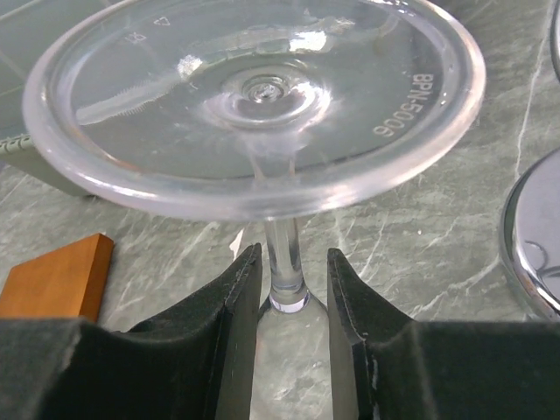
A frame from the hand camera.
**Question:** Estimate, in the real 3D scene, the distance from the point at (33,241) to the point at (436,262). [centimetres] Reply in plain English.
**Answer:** roughly 45.4 centimetres

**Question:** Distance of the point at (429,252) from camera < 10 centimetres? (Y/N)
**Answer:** N

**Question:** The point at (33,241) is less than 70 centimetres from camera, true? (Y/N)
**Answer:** Y

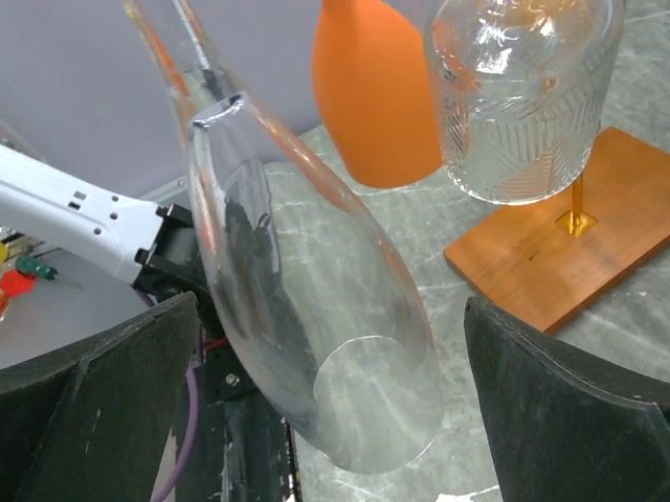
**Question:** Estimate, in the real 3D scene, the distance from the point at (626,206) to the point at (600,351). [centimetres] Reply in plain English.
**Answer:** roughly 13.2 centimetres

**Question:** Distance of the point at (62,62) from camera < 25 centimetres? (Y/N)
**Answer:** N

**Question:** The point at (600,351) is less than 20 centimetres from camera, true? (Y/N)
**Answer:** N

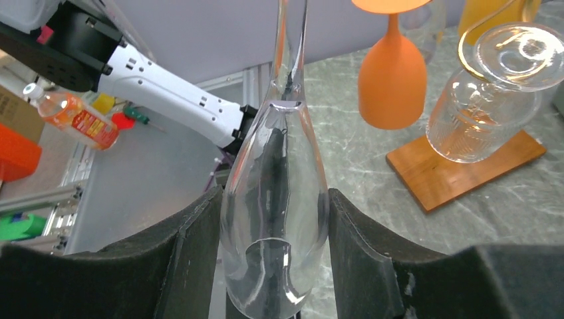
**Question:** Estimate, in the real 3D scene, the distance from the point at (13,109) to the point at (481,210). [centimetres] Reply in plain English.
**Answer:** roughly 292.6 centimetres

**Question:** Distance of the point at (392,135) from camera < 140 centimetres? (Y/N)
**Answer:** Y

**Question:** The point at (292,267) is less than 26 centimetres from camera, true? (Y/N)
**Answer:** Y

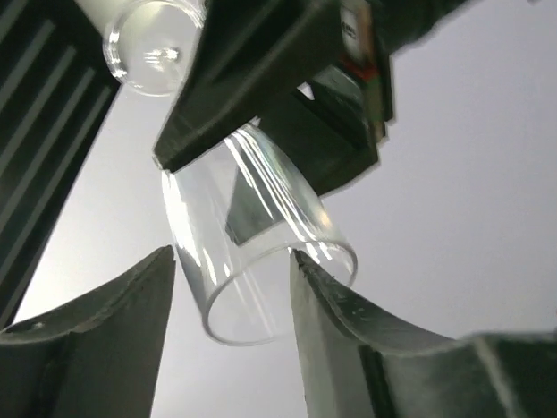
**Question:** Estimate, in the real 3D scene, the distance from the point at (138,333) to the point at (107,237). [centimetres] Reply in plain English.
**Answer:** roughly 80.2 centimetres

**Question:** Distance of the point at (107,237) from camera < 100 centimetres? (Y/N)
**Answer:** Y

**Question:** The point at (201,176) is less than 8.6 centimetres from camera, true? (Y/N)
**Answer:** N

